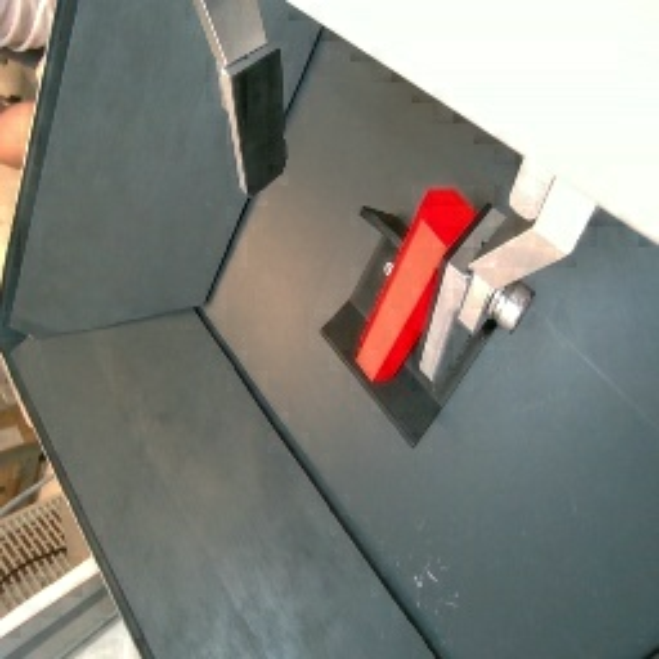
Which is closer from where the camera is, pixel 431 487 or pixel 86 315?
pixel 431 487

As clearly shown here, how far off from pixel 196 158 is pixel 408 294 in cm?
27.6

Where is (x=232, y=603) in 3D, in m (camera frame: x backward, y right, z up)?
(-0.400, -0.089, -0.206)

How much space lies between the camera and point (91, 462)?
1.473 feet

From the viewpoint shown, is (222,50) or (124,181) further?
(124,181)

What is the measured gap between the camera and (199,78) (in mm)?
404

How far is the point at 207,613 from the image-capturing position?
0.397 metres

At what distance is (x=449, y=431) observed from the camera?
0.372m

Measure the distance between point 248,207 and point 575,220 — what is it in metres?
0.416

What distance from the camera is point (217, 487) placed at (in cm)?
44.0

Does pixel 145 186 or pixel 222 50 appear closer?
pixel 222 50

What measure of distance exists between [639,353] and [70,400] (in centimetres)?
56.8

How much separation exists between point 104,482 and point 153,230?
22.0 centimetres

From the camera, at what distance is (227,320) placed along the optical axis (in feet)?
1.635

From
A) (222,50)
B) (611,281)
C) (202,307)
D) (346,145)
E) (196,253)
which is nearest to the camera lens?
(222,50)

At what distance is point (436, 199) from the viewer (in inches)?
10.03

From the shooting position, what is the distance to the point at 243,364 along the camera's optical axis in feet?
1.614

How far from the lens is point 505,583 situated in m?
0.357

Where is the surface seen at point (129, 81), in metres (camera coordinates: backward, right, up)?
(-0.399, -0.193, 0.187)

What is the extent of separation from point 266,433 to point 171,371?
0.133 m

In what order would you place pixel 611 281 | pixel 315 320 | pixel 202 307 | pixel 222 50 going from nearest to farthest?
1. pixel 222 50
2. pixel 611 281
3. pixel 315 320
4. pixel 202 307

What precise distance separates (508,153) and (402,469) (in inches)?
9.32

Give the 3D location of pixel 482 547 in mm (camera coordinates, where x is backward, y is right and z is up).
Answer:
(-365, 147, -150)
